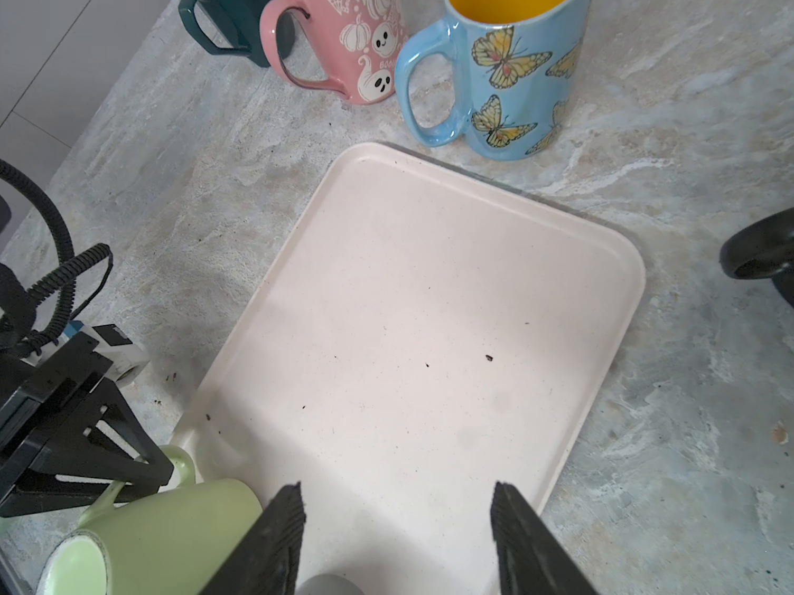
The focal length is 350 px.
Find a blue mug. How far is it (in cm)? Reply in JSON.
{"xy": [506, 35], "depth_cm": 19.6}
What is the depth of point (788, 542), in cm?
19.4
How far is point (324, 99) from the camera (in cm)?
37.8
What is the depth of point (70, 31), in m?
0.49
